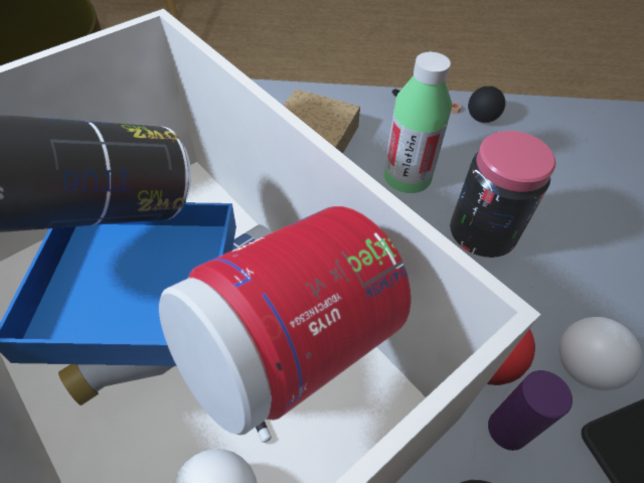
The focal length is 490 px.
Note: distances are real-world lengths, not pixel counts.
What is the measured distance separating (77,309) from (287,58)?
1863 millimetres

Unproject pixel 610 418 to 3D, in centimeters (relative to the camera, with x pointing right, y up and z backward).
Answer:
(22.1, -13.6, -37.4)

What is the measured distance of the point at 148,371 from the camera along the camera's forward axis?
36.1 cm

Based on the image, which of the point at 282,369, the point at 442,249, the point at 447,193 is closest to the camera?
the point at 282,369

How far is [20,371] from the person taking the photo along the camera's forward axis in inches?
15.47

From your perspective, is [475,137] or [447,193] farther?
[475,137]

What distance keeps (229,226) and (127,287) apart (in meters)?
0.083

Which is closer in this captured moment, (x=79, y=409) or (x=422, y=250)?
(x=422, y=250)

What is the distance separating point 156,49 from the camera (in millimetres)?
426

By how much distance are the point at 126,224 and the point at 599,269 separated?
0.430 m

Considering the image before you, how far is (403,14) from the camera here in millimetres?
2242

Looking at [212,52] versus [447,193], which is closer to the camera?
[212,52]

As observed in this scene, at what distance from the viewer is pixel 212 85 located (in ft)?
1.300

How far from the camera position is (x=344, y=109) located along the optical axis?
558 millimetres

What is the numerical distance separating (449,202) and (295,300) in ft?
1.090

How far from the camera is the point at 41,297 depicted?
33.4 centimetres

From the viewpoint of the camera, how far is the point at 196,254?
36.2 centimetres

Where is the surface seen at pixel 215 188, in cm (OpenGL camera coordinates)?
(-11.3, 5.6, -51.8)

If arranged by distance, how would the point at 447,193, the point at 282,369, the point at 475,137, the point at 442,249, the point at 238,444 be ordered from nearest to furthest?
the point at 282,369 < the point at 442,249 < the point at 238,444 < the point at 447,193 < the point at 475,137

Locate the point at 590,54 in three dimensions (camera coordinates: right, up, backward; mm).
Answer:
(1139, 793, -2068)

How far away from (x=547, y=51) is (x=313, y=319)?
225.1cm

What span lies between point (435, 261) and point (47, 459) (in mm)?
306

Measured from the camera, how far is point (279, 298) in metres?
0.223
